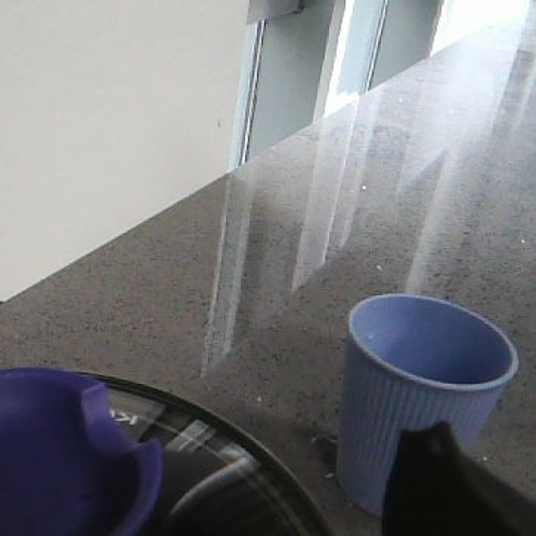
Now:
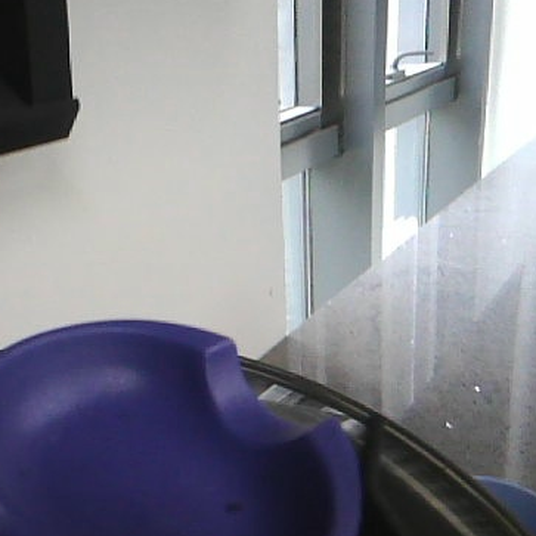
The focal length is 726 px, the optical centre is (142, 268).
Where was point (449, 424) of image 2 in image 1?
[379, 267]
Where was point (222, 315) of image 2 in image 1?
[168, 136]
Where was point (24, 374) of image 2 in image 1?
moved
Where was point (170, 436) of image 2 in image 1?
moved
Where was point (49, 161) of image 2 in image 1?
out of view
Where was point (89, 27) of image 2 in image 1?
out of view
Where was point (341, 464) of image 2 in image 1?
on the gripper
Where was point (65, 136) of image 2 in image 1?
out of view
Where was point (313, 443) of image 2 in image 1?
on the gripper
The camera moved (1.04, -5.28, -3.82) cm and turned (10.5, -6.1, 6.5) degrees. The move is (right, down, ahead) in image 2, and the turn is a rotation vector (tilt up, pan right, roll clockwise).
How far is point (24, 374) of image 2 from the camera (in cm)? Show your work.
Same point in image 1: it moved, so can't triangulate
Estimated depth ≈ 12.1 cm
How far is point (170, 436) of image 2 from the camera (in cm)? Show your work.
Same point in image 1: it moved, so can't triangulate
Estimated depth ≈ 11.8 cm
